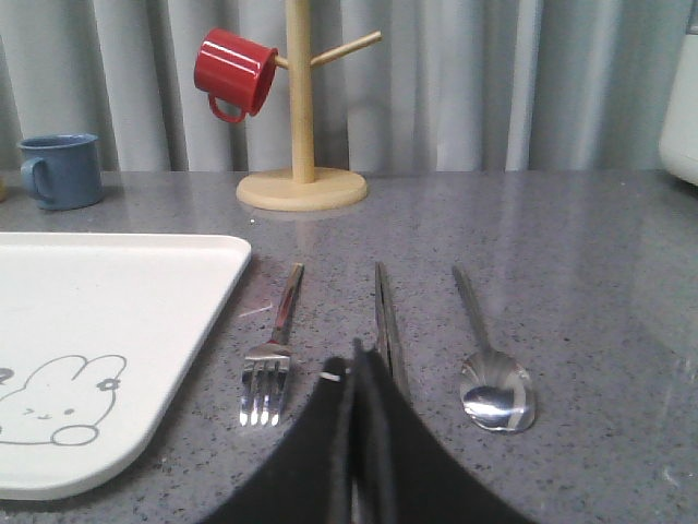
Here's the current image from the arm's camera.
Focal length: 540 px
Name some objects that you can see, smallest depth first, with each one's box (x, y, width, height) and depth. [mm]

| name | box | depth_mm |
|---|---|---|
| metal spoon | [453, 266, 82, 166] | 270 |
| metal fork | [240, 263, 64, 163] | 286 |
| white tray | [0, 233, 251, 267] | 329 |
| red mug | [194, 28, 84, 95] | 542 |
| blue mug | [19, 134, 85, 77] | 551 |
| wooden mug rack | [237, 0, 145, 211] | 598 |

